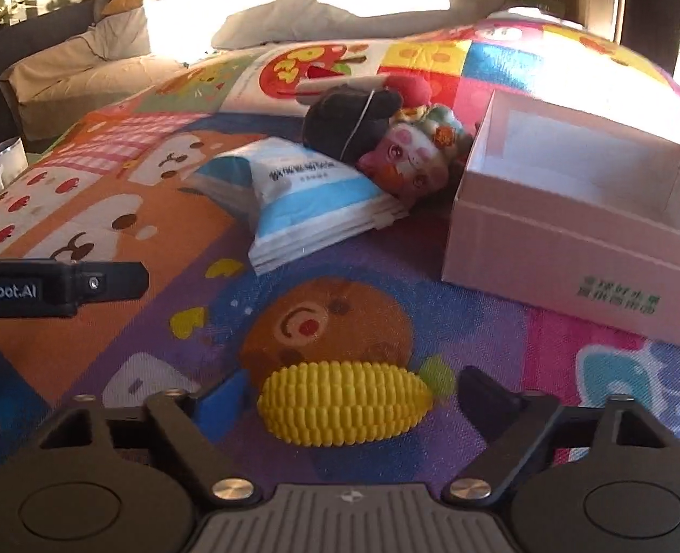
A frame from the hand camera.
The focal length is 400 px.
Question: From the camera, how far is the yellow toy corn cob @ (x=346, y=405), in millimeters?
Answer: Depth: 116mm.

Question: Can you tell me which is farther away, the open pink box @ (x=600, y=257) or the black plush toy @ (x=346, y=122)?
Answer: The black plush toy.

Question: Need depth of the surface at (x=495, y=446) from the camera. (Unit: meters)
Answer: It's roughly 0.066m from the lens.

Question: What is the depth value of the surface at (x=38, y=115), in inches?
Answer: Looks like 53.7in.

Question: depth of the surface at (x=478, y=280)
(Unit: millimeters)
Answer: It's about 202mm away.

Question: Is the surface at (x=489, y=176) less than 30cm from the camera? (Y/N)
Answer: Y

